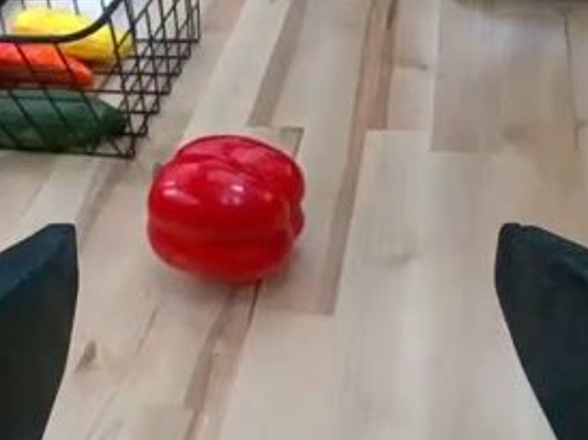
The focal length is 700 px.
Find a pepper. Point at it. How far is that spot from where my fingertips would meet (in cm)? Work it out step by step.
Where the fingertips would meet: pixel (291, 252), depth ≈ 11.0 cm
Pepper: pixel (224, 220), depth ≈ 36.3 cm
Forward = object depth - fingertip depth = 36.3 - 11.0 = 25.3 cm
Right of the fingertips ≈ -1.2 cm
Down from the fingertips ≈ 2.7 cm
Total distance = √(forward² + right² + down²) = √(25.3² + (-1.2)² + 2.7²) = 25.5 cm
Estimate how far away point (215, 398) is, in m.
0.34
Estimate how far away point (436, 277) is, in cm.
37.8
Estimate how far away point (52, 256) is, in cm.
9.3
